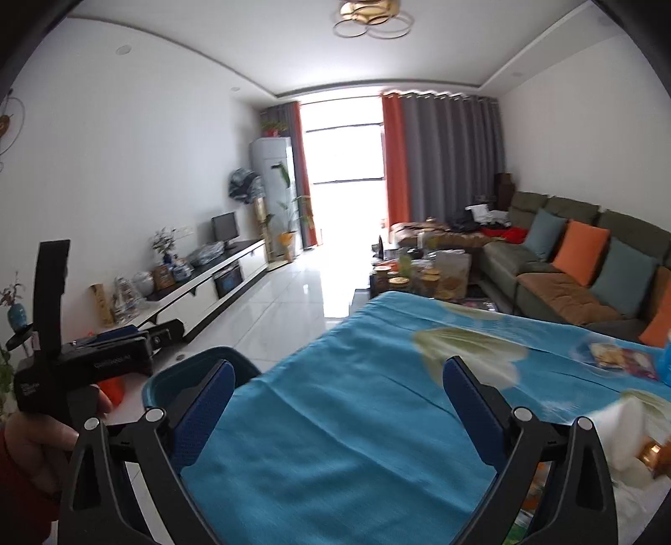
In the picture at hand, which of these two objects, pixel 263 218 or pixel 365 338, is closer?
pixel 365 338

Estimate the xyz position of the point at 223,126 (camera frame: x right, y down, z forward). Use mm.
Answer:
(-1435, -2053, 2511)

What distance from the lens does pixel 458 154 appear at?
317.9 cm

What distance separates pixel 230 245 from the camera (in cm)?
286.2

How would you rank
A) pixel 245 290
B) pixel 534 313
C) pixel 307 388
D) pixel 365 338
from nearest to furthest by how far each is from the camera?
pixel 307 388 → pixel 365 338 → pixel 534 313 → pixel 245 290

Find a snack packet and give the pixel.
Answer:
[621, 360]

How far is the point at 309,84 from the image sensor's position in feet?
8.819

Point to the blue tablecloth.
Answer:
[377,419]

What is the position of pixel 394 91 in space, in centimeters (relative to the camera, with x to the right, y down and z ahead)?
(83.3, -295.0, 291.6)

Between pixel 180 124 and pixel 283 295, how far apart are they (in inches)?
82.57

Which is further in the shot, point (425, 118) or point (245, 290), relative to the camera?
point (425, 118)

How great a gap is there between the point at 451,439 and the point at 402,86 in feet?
13.338

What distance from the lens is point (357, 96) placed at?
10.137 feet

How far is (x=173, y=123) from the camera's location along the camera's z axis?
5.589 ft

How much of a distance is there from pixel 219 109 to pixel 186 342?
274.3cm

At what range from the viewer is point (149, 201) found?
63.72 inches

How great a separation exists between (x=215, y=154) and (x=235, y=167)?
0.460m

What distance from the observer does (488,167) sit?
123.59 inches

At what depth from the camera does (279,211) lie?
3.466m
